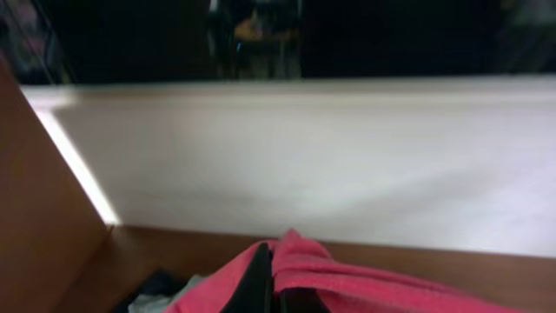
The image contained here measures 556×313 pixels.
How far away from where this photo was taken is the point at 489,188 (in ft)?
1.75

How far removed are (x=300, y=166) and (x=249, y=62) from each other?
22.4cm

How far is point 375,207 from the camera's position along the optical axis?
60.7 cm

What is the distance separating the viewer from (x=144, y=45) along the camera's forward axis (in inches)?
21.37

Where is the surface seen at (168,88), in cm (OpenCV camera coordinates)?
(-21.3, -13.3, 54.2)

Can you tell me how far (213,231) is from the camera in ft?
2.45

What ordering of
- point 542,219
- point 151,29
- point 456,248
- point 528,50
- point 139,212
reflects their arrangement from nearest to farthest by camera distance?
point 528,50, point 151,29, point 542,219, point 456,248, point 139,212

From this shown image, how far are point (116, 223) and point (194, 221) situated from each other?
0.24 metres

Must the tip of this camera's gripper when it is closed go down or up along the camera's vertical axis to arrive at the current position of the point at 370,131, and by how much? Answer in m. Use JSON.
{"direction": "up", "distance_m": 0.079}

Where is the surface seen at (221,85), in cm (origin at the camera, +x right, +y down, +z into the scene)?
(-10.7, -13.3, 52.5)

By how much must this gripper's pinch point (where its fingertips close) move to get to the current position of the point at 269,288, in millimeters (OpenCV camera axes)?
(-1, -3, -29)

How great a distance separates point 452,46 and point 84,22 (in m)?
0.66

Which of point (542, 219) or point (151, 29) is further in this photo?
point (542, 219)

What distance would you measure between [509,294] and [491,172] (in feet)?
0.85

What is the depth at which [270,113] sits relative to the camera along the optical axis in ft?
1.69

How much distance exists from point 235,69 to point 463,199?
0.52 m

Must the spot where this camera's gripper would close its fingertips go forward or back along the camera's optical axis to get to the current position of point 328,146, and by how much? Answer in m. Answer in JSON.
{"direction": "forward", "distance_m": 0.442}

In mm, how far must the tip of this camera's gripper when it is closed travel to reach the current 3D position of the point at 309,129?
439

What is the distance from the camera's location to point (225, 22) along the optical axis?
19.39 inches

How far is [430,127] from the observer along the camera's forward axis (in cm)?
48.2

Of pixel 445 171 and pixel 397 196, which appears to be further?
pixel 397 196

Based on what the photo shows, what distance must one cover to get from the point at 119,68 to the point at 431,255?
79.5 centimetres

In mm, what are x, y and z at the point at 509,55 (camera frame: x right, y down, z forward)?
(362, -160, 437)

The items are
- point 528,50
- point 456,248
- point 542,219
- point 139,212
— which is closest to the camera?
point 528,50

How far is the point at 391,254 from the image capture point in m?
0.65

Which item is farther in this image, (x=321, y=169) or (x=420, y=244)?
(x=420, y=244)

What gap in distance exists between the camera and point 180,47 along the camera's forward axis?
20.93 inches
